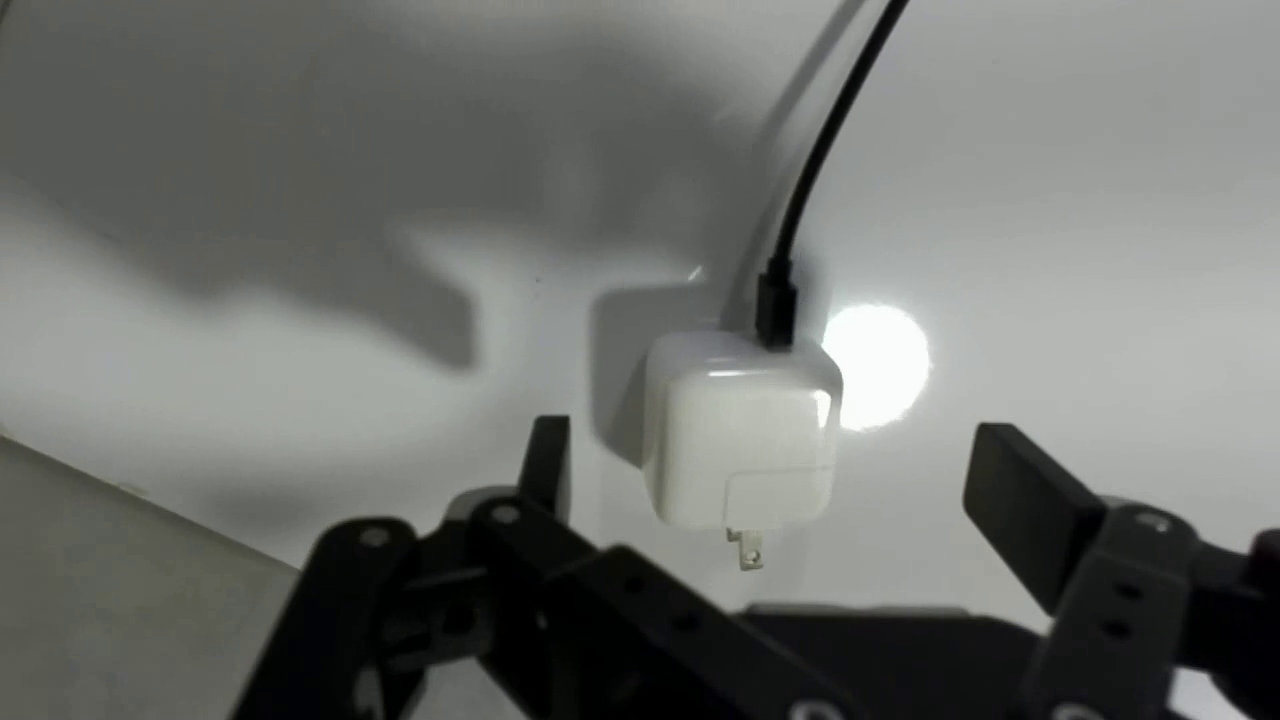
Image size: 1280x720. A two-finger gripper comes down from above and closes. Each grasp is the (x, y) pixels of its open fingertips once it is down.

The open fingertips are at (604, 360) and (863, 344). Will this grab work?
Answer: Yes

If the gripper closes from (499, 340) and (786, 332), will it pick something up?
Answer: No

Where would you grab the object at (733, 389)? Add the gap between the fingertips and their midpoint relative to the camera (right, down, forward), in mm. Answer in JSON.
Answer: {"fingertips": [[603, 387], [861, 378]], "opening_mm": 68, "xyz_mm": [24, 5, 191]}

